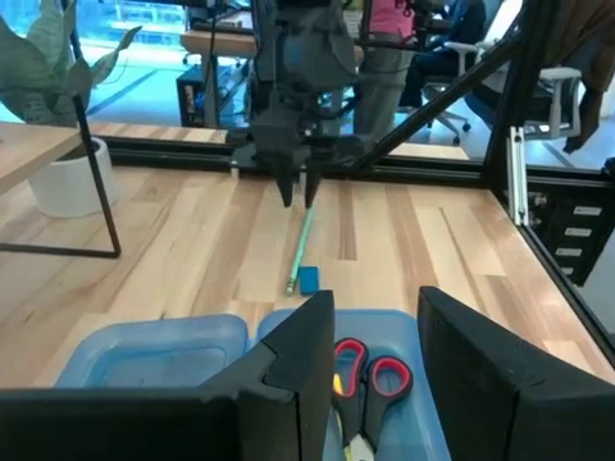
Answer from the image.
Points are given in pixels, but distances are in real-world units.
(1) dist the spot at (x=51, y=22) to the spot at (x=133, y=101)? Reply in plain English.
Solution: Around 9.8ft.
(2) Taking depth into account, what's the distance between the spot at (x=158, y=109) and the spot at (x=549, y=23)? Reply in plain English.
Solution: 9.7ft or so.
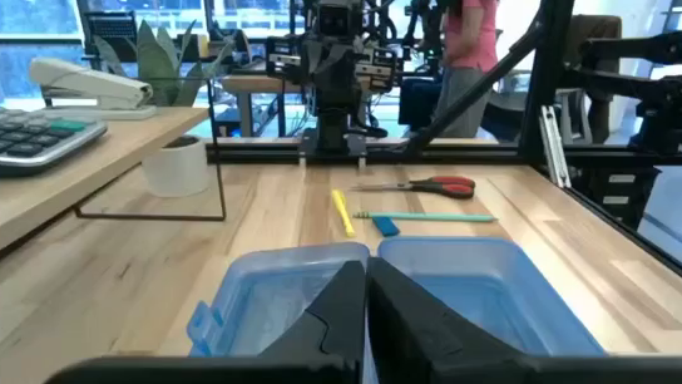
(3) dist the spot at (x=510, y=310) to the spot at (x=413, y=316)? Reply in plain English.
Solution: Around 1.1ft.
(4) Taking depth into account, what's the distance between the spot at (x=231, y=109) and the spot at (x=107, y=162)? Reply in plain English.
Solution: 8.2ft or so.
